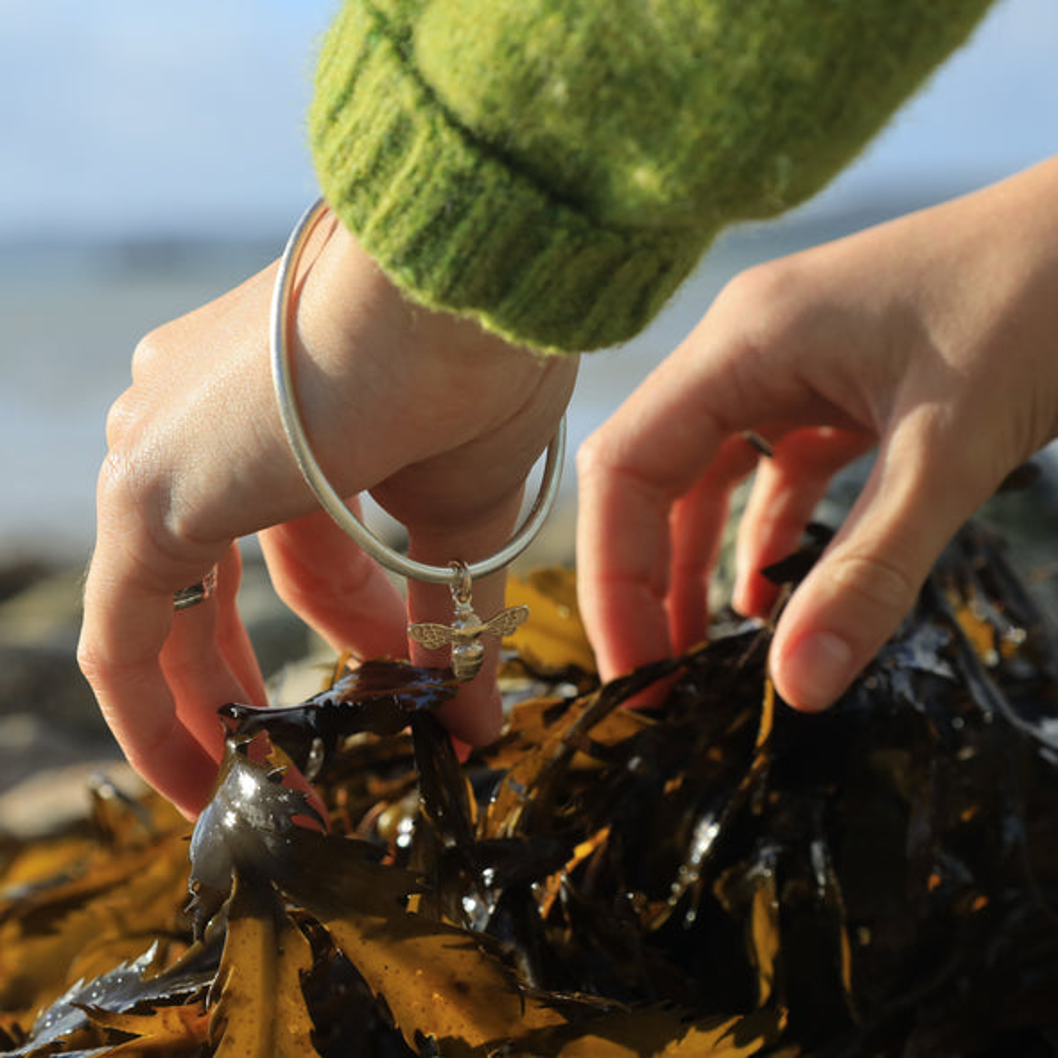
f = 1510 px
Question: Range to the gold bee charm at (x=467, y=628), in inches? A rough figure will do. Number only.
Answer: 10

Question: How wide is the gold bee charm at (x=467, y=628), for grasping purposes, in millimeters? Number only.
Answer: 19

